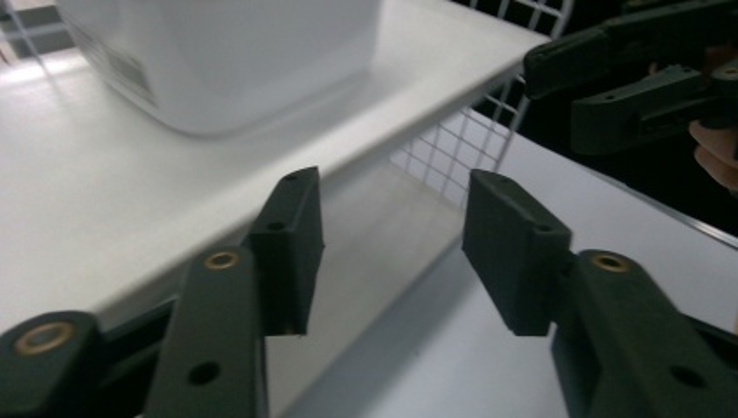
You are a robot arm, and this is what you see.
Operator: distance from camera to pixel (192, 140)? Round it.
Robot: around 7 inches
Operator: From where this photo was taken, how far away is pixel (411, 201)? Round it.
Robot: around 16 inches
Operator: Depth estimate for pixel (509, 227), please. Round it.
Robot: around 3 inches
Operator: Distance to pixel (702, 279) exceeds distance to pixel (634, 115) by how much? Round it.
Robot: around 10 inches
